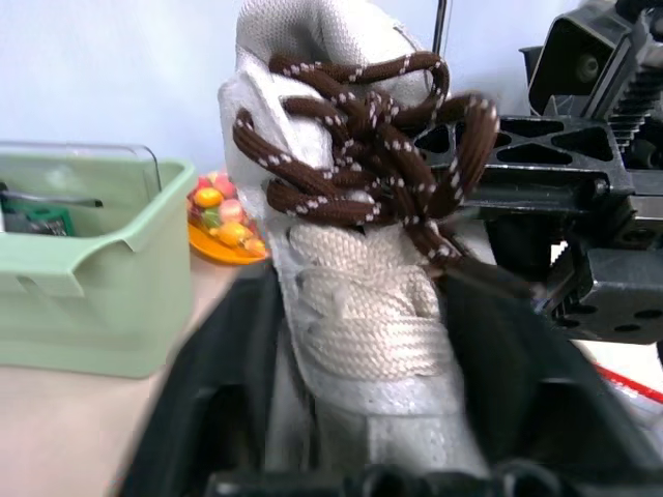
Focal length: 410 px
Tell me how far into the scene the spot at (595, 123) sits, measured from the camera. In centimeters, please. 9.7 centimeters
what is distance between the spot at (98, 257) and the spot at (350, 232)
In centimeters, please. 22.0 centimeters
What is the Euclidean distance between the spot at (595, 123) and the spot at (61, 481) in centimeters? 33.2 centimeters
